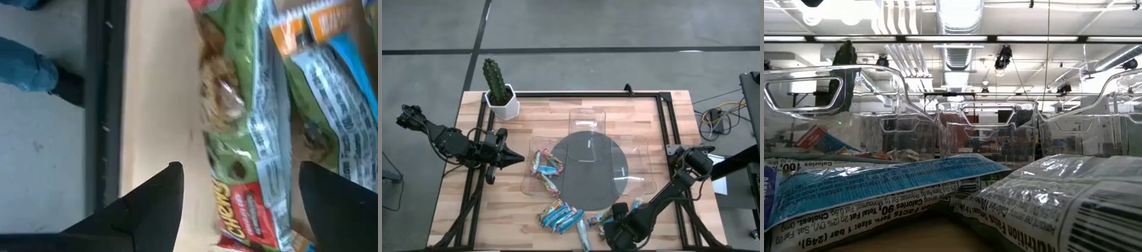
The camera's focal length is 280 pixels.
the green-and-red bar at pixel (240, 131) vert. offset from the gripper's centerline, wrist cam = 1.5 centimetres up
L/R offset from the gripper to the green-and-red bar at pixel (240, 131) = 0.3 centimetres to the left
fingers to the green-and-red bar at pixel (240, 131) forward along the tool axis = 0.8 centimetres
